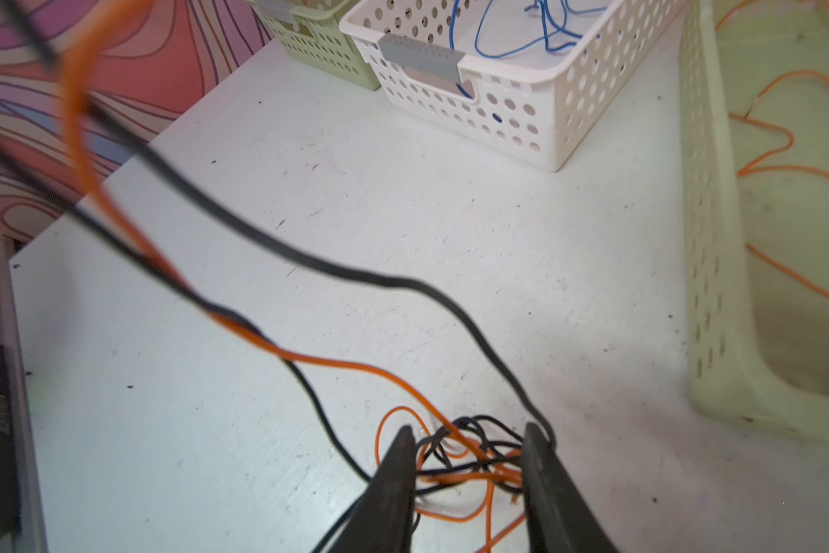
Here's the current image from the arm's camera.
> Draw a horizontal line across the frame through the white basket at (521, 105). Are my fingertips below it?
Yes.
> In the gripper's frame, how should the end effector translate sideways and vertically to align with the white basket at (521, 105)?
39 millimeters right, 67 millimeters up.
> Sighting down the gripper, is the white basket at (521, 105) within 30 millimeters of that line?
No.
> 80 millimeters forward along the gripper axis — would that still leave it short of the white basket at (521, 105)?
Yes.
